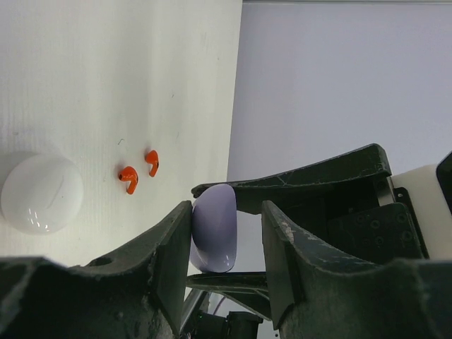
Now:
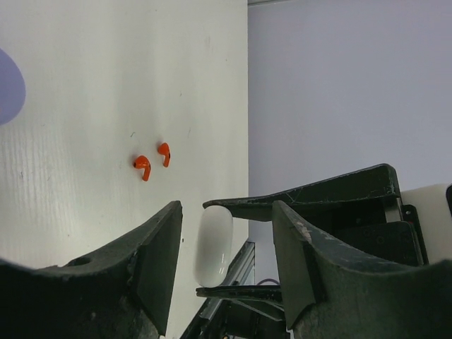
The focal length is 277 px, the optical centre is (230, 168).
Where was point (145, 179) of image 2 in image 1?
[130, 192]
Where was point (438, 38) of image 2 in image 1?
[423, 61]
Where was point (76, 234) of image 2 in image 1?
hidden
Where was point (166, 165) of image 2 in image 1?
[152, 175]
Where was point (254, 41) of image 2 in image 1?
[245, 40]
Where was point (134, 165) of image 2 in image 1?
[120, 177]
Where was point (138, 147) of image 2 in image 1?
[124, 156]
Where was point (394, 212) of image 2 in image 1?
moved
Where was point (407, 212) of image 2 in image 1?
moved
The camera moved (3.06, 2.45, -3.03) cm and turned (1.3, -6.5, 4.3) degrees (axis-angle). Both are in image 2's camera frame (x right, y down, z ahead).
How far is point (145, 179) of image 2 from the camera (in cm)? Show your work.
Same point in image 1: (130, 192)
Lens distortion: small
With the camera's turn undone = (130, 192) rotated by (-1.3, 6.5, -4.3) degrees = (166, 204)
Parallax in y = 204 - 179 = 25 px
Pixels from centre = 204 - 168 = 36 px
Depth = (focal length × move down - pixels from centre × move ahead) / parallax = (277 × 2.45 - 36 × (-3.03)) / 25 = (678.65 - (-109.08)) / 25 = 787.73 / 25 = 31.5 cm
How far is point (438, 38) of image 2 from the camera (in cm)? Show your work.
Same point in image 1: (423, 61)
Lens distortion: small
With the camera's turn undone = (423, 61) rotated by (-1.3, 6.5, -4.3) degrees = (462, 42)
Parallax in x = 462 - 438 = 24 px
Pixels from centre = 462 - 230 = 232 px
Depth = (focal length × move right - pixels from centre × move ahead) / parallax = (277 × 3.06 - 232 × (-3.03)) / 24 = (847.62 - (-702.96)) / 24 = 1550.58 / 24 = 64.6 cm
